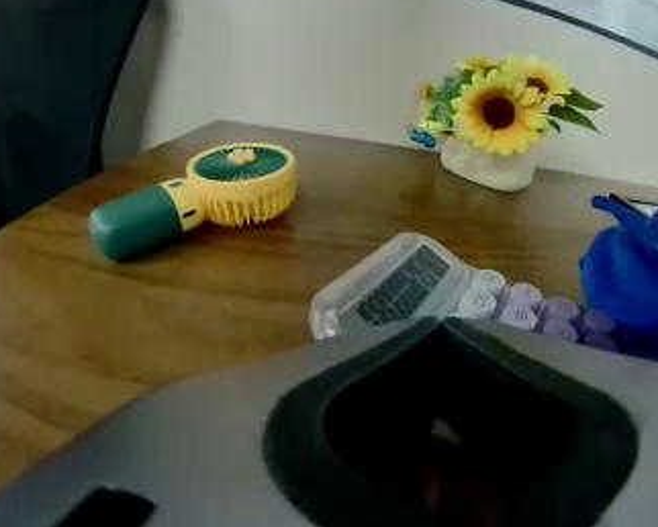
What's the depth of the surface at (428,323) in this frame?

10.6 centimetres

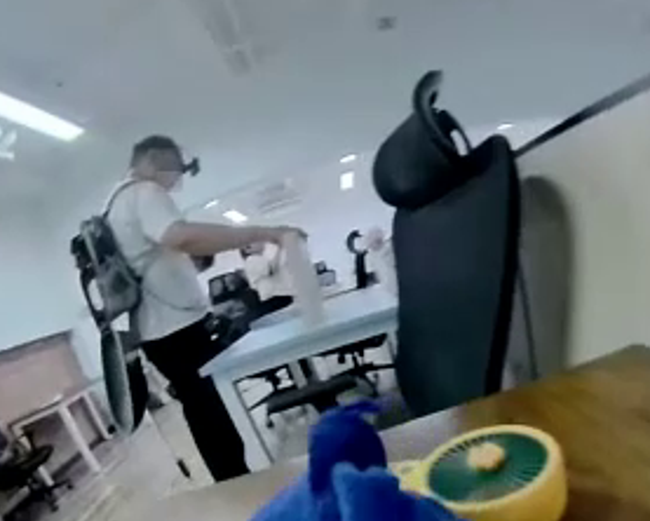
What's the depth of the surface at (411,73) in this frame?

361.6 centimetres

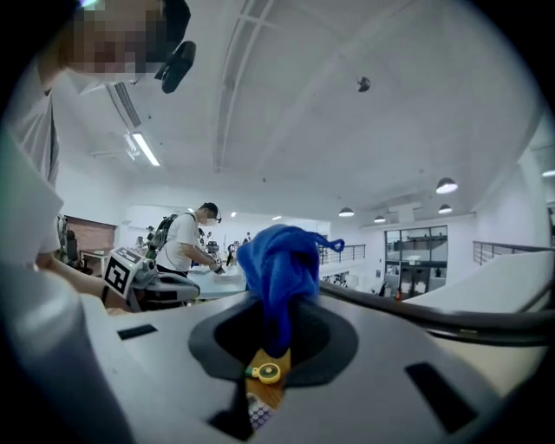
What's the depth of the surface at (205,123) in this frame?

206.8 centimetres

